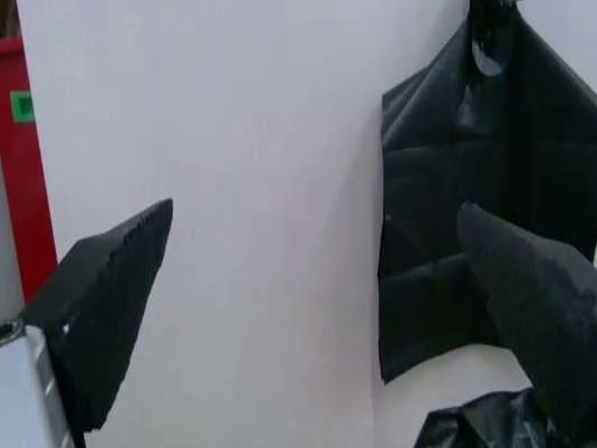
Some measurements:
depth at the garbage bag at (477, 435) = 34.6 centimetres.
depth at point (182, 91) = 47.6 centimetres.
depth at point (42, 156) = 48.9 centimetres.
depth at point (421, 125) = 44.6 centimetres.
